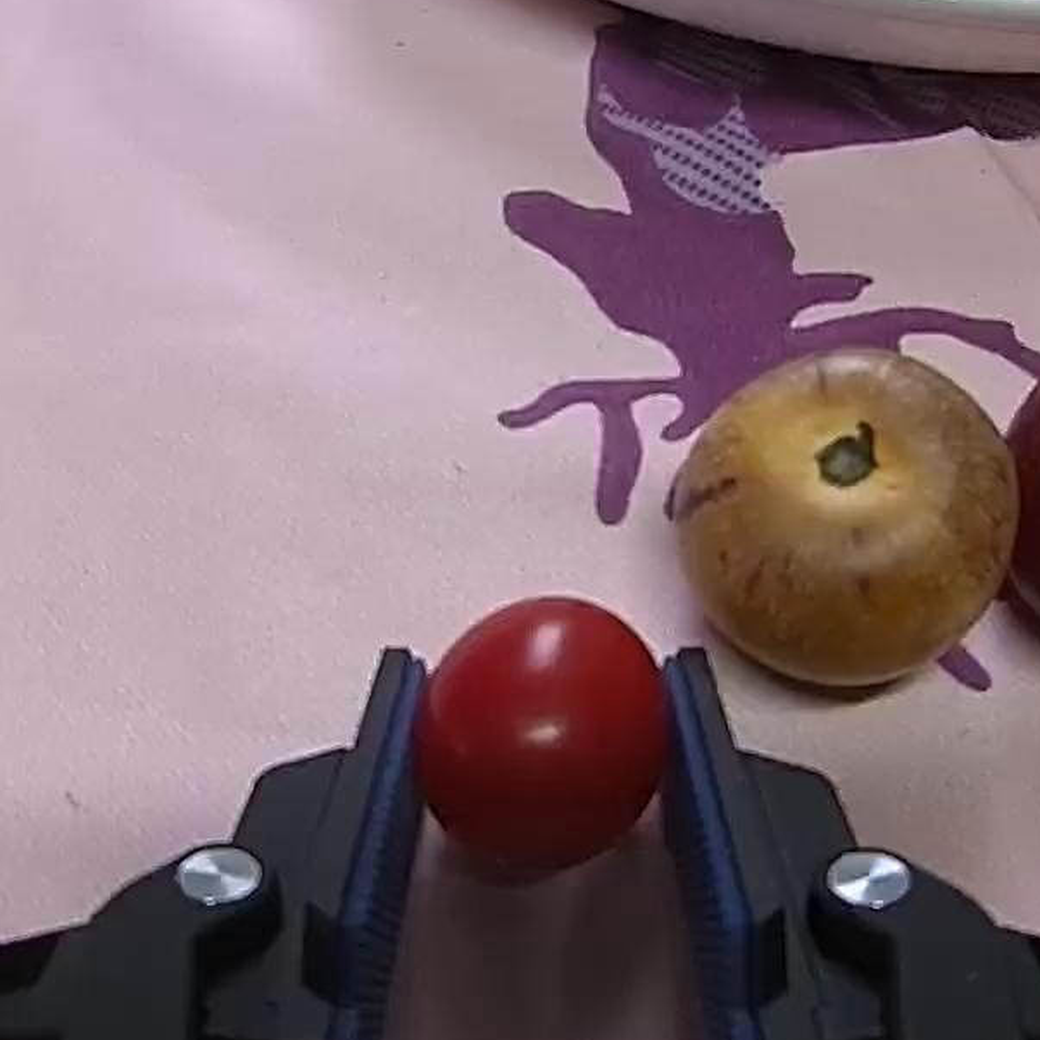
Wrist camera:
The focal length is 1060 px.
Question: Is the red cherry tomato at [542, 733]'s width under 1.8 centimetres? Return a boolean.
Answer: False

Question: How far does the red cherry tomato at [542, 733] lie from the point of view of this shot?
Answer: Approximately 10.1 centimetres

